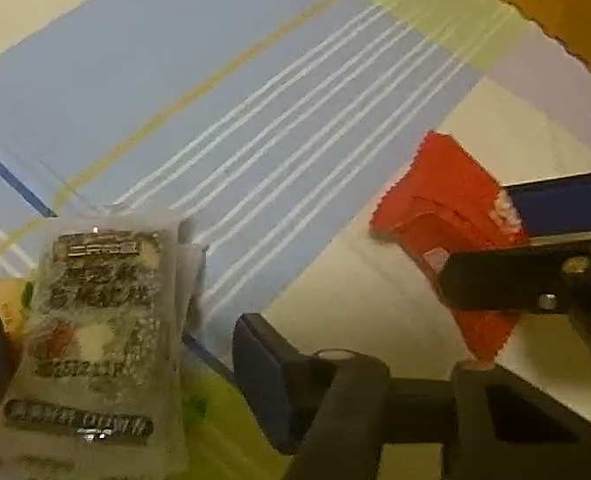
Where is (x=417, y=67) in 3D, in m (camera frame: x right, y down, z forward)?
(0.055, -0.072, 0.277)

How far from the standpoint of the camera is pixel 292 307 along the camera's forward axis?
0.688 feet

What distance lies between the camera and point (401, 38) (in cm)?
28.4

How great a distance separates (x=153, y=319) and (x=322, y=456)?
93mm

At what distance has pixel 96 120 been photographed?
23.3cm

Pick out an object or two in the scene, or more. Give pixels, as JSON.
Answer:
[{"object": "clear-wrapped snack bar", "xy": [101, 356]}]

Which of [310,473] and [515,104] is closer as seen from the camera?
[310,473]

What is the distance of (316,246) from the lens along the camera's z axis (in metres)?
0.223

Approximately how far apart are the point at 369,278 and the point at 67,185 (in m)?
0.108

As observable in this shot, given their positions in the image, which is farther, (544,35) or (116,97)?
(544,35)

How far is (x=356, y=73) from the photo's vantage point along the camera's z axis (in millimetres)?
268

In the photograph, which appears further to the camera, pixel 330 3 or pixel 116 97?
pixel 330 3

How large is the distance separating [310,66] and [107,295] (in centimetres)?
14.4

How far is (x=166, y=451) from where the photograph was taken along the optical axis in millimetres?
146

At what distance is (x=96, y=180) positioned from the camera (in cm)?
22.0

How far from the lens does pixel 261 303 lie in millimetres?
209

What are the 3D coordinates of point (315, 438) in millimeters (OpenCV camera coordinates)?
(3, 25, 83)

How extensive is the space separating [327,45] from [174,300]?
152 mm
